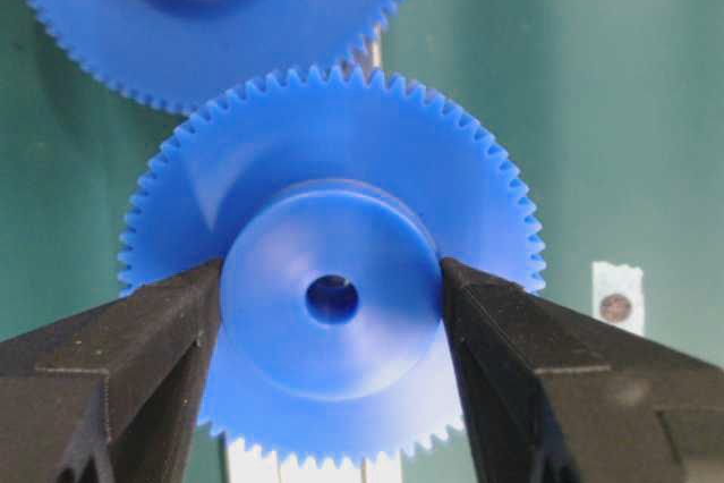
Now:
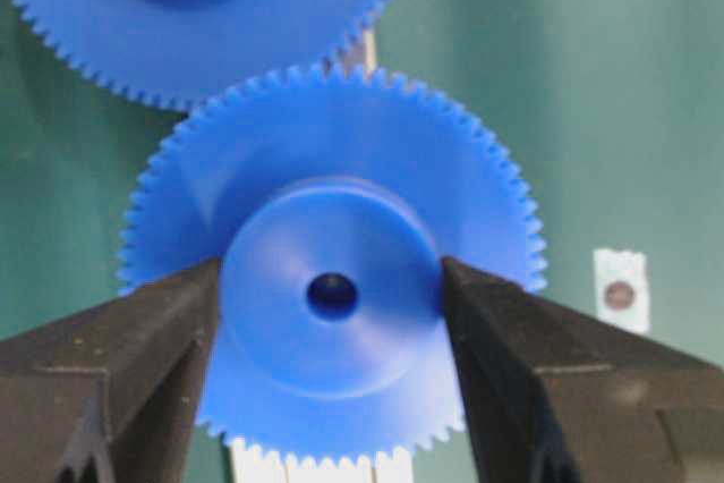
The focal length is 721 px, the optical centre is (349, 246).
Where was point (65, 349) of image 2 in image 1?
on the gripper
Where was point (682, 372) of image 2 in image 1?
on the gripper
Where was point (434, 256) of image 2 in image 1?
moved
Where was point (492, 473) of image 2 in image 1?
on the gripper
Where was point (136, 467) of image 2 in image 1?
on the gripper
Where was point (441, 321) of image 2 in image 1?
moved
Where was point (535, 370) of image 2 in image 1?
on the gripper
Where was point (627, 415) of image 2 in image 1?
on the gripper
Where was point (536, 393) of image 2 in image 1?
on the gripper
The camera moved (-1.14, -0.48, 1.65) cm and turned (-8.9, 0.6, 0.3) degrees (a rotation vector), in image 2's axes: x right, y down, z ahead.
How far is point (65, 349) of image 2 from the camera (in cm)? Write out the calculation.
Match in image 1: it moves with the camera, so can't triangulate
Depth by eye ≈ 10.7 cm
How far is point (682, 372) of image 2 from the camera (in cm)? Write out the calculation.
Match in image 1: it moves with the camera, so can't triangulate
Depth by eye ≈ 9.3 cm
